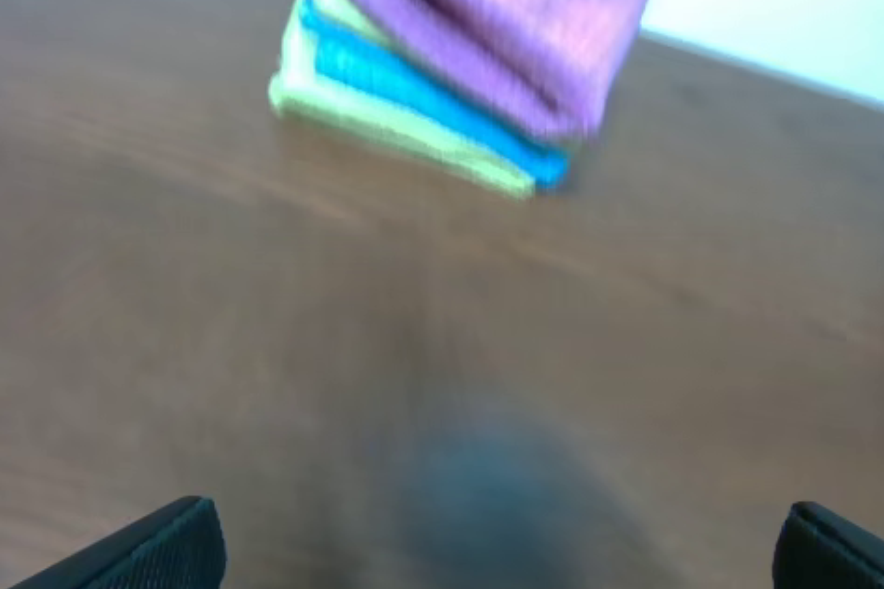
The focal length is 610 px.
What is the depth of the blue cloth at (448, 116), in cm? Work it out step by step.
Real size ≈ 14.6 cm
Edge pixels: (319, 37), (556, 183)
Size in pixels = √((556 - 319)² + (183 - 37)²) = 278 px
Distance = focal length × real size / size in pixels = 610 × 14.6 / 278 = 32.0 cm
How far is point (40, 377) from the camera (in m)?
0.217
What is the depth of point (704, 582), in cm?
23.1
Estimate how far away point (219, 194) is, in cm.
29.5
